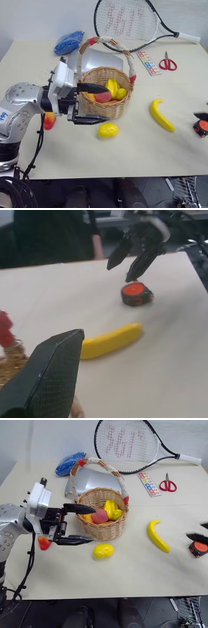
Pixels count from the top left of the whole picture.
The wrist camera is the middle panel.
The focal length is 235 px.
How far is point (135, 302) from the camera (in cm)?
49.7
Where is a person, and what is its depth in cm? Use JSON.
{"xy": [57, 217], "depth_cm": 94.2}
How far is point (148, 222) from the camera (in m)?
0.384
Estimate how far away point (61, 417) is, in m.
0.072
